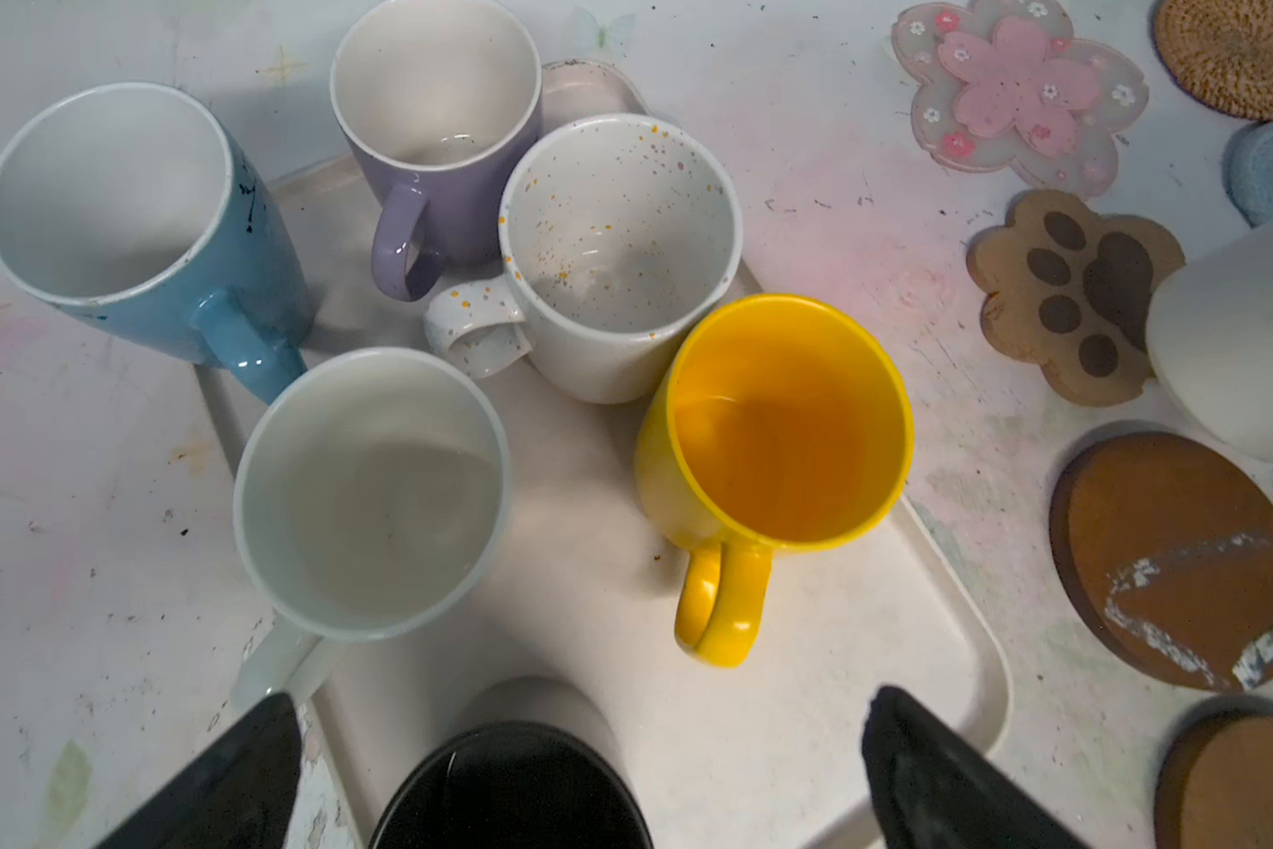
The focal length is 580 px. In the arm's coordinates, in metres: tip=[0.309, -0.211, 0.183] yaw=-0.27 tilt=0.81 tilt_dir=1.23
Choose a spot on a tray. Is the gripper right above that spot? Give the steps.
Tray: at (735, 743)
Going straight down, the gripper lands at: (555, 625)
Error right in the image ≈ 0.079 m
Error up in the image ≈ -0.045 m
Image right, in the arm's axes = (cos(yaw), sin(yaw)) = (cos(-0.27), sin(-0.27)) = (0.964, -0.267)
Image up, in the arm's axes = (-sin(yaw), cos(yaw)) = (0.267, 0.964)
Move = error right × image right + error up × image up = 0.079 × (0.964, -0.267) + (-0.045) × (0.267, 0.964) = (0.064, -0.064) m
Goal = tip + move = (0.309, -0.211) + (0.064, -0.064) = (0.373, -0.275) m
Length of the move = √(0.064² + (-0.064)²) = 0.091 m
Lined up (within 0.02 m)? 0.091 ≥ 0.02, so no
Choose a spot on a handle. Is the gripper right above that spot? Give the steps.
Handle: at (723, 589)
Going straight down, the gripper lands at: (555, 625)
Error right in the image ≈ 0.053 m
Error up in the image ≈ 0.015 m
Image right, in the arm's axes = (cos(yaw), sin(yaw)) = (cos(-0.27), sin(-0.27)) = (0.964, -0.267)
Image up, in the arm's axes = (-sin(yaw), cos(yaw)) = (0.267, 0.964)
Move = error right × image right + error up × image up = 0.053 × (0.964, -0.267) + 0.015 × (0.267, 0.964) = (0.055, 0.000) m
Goal = tip + move = (0.309, -0.211) + (0.055, 0.000) = (0.364, -0.211) m
Length of the move = √(0.055² + 0.000²) = 0.055 m
Lined up (within 0.02 m)? 0.055 ≥ 0.02, so no
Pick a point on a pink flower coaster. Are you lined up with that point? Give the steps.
Pink flower coaster: at (1026, 100)
Going straight down, the gripper lands at: (555, 625)
Error right in the image ≈ 0.289 m
Error up in the image ≈ 0.280 m
Image right, in the arm's axes = (cos(yaw), sin(yaw)) = (cos(-0.27), sin(-0.27)) = (0.964, -0.267)
Image up, in the arm's axes = (-sin(yaw), cos(yaw)) = (0.267, 0.964)
Move = error right × image right + error up × image up = 0.289 × (0.964, -0.267) + 0.280 × (0.267, 0.964) = (0.353, 0.193) m
Goal = tip + move = (0.309, -0.211) + (0.353, 0.193) = (0.662, -0.018) m
Length of the move = √(0.353² + 0.193²) = 0.402 m
Lined up (within 0.02 m)? 0.402 ≥ 0.02, so no
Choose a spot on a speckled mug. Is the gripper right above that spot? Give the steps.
Speckled mug: at (621, 218)
Going straight down, the gripper lands at: (555, 625)
Error right in the image ≈ 0.030 m
Error up in the image ≈ 0.174 m
Image right, in the arm's axes = (cos(yaw), sin(yaw)) = (cos(-0.27), sin(-0.27)) = (0.964, -0.267)
Image up, in the arm's axes = (-sin(yaw), cos(yaw)) = (0.267, 0.964)
Move = error right × image right + error up × image up = 0.030 × (0.964, -0.267) + 0.174 × (0.267, 0.964) = (0.075, 0.160) m
Goal = tip + move = (0.309, -0.211) + (0.075, 0.160) = (0.384, -0.051) m
Length of the move = √(0.075² + 0.160²) = 0.177 m
Lined up (within 0.02 m)? 0.177 ≥ 0.02, so no
